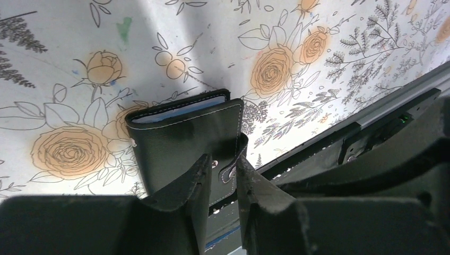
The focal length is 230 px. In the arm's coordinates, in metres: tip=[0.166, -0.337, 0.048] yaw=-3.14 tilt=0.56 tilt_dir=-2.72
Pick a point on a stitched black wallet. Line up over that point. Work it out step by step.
Stitched black wallet: pixel (188, 127)
Spot straight below the gripper: (209, 142)
Gap right in the image ≈ -0.015 m
Gap up in the image ≈ 0.018 m
Image right, in the arm's axes = (cos(yaw), sin(yaw)) = (cos(-3.14), sin(-3.14)) = (-1.000, -0.002)
Image up, in the arm's axes = (-sin(yaw), cos(yaw)) = (0.002, -1.000)
Move = gap right * image right + gap up * image up = -0.015 * (-1.000, -0.002) + 0.018 * (0.002, -1.000) = (0.015, -0.018) m
Goal = tip + move = (0.166, -0.337) + (0.015, -0.018) = (0.181, -0.355) m
Length of the move = sqrt(0.015^2 + (-0.018)^2) = 0.023 m
Lined up before the move (within 0.02 m)? 0.023 >= 0.02, so no
